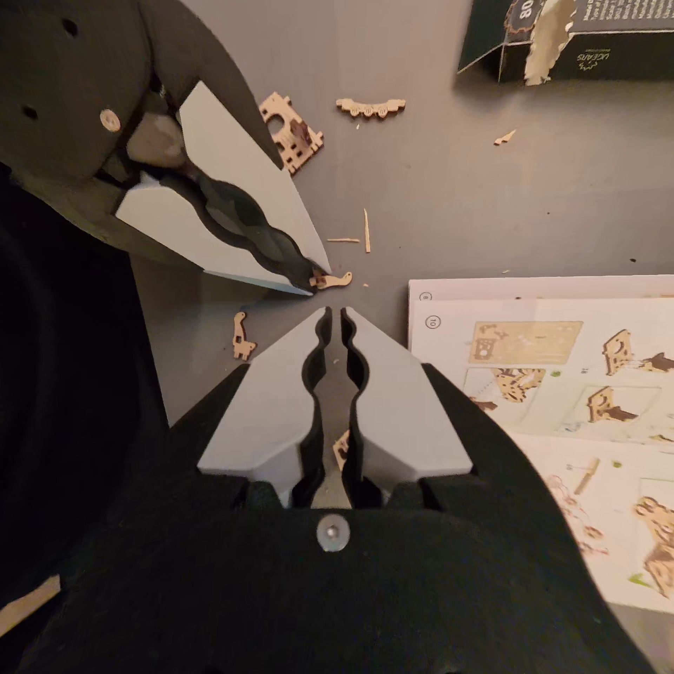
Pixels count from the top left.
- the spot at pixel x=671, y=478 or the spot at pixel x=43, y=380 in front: the spot at pixel x=671, y=478
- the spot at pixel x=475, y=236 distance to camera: 6.5 inches
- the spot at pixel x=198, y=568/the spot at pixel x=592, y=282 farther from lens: the spot at pixel x=592, y=282
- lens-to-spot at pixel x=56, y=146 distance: 4.1 inches
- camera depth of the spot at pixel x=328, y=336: 4.9 inches
